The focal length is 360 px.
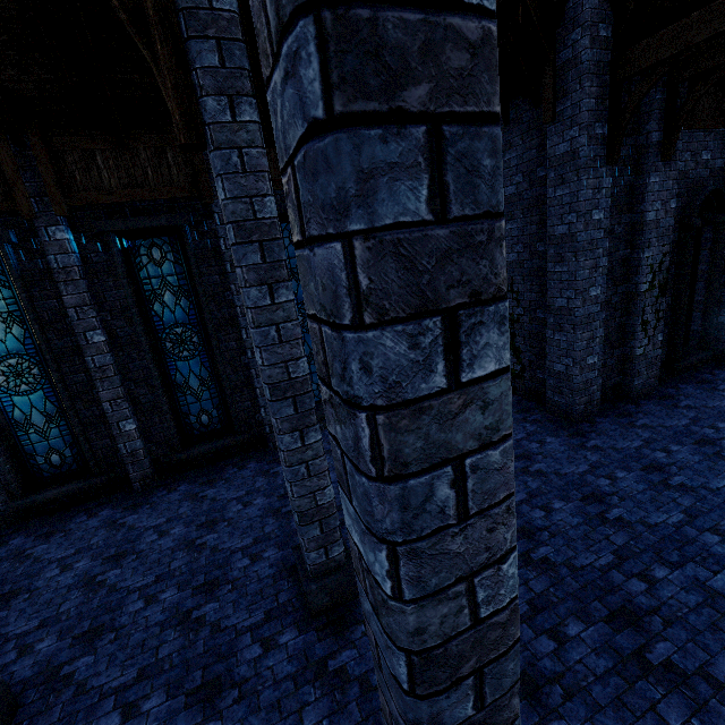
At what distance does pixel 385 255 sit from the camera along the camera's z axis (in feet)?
2.61

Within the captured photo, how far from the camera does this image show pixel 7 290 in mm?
6883

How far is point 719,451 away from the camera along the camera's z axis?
6.62m

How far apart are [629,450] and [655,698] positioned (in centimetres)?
460

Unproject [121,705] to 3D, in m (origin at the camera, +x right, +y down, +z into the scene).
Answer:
(-2.65, 3.78, 4.00)

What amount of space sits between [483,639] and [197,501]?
7.56 metres

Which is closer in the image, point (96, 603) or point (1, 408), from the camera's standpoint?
point (96, 603)

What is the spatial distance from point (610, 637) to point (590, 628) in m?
0.18

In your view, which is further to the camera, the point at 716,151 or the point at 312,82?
the point at 716,151

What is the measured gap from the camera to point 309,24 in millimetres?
684

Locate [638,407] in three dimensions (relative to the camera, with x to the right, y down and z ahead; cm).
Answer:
(649, 105, 853)

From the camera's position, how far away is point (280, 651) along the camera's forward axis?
14.1 ft

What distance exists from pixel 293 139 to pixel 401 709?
71.0 inches

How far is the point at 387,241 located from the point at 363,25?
1.28 feet

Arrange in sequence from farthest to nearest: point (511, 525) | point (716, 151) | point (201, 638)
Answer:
point (716, 151)
point (201, 638)
point (511, 525)

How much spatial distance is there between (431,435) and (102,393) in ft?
27.8

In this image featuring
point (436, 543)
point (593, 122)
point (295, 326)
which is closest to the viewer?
point (436, 543)

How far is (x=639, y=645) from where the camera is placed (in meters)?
3.84

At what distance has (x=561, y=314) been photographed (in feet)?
25.8

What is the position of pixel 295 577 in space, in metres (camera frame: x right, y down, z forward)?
(-0.99, 3.14, 5.30)

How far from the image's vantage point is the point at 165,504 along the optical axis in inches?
295

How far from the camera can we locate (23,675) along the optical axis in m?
4.47

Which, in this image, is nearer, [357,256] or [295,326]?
[357,256]
